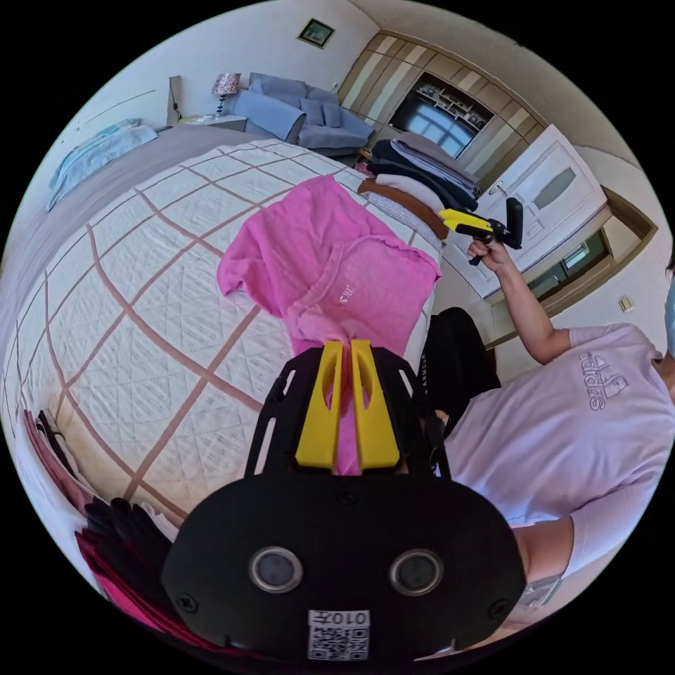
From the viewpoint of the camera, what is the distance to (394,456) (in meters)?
0.062

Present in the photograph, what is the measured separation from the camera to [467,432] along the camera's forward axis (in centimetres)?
38.5

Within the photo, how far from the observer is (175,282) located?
258mm

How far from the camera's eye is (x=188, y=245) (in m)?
0.290

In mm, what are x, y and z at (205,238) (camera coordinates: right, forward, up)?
(-272, 311, 216)

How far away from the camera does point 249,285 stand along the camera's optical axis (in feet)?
0.910

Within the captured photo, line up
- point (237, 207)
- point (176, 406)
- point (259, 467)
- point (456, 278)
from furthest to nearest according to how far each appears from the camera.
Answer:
1. point (456, 278)
2. point (237, 207)
3. point (176, 406)
4. point (259, 467)

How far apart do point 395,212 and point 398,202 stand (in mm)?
39

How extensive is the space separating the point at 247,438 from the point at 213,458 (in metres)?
0.055

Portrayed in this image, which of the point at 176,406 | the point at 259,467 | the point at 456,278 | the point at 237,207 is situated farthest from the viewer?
the point at 456,278

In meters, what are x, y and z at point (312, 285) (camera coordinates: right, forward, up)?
(-0.049, 0.345, 0.107)

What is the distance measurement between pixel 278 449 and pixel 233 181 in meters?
0.689

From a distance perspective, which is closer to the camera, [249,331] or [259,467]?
[259,467]

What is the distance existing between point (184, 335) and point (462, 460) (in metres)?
0.578

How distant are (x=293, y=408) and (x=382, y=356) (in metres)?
0.056

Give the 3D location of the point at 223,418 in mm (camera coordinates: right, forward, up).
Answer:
(-151, 221, -96)

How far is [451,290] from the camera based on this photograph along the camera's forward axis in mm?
1921

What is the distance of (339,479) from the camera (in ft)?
0.165

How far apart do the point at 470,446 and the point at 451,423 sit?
0.317ft

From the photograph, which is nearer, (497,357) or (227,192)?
(227,192)

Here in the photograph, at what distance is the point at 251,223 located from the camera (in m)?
0.328

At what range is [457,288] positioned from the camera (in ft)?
6.569

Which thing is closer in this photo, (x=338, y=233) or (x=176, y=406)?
(x=176, y=406)
